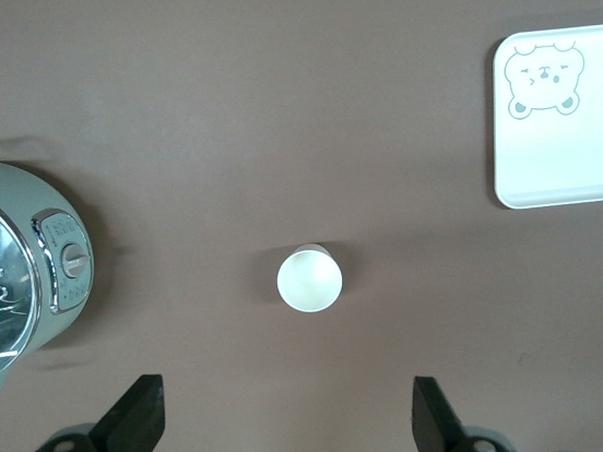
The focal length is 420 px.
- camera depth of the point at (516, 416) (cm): 62.1
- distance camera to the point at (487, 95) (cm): 54.2
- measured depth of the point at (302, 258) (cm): 49.7
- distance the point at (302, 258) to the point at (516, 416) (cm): 43.1
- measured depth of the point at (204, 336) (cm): 60.4
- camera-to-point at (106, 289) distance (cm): 59.3
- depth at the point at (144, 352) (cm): 60.9
